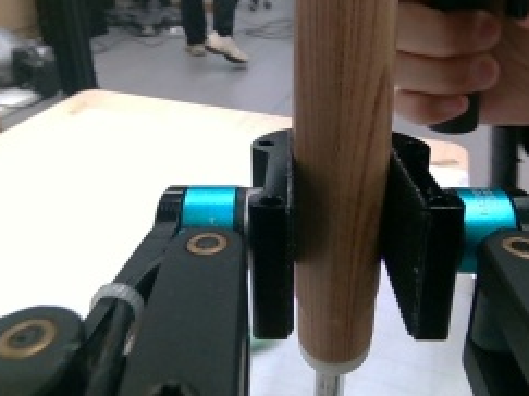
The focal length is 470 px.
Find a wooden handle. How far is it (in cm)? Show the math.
Location: (323, 146)
Edges: (295, 128), (389, 131)
Apparent size = √((389 − 295)² + (131 − 128)²) = 94 px
True size ≈ 1.6 cm
Depth = focal length × true size / apparent size = 470 × 1.6 / 94 = 8.0 cm
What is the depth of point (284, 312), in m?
0.079
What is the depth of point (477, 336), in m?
0.078
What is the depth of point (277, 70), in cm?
272.1
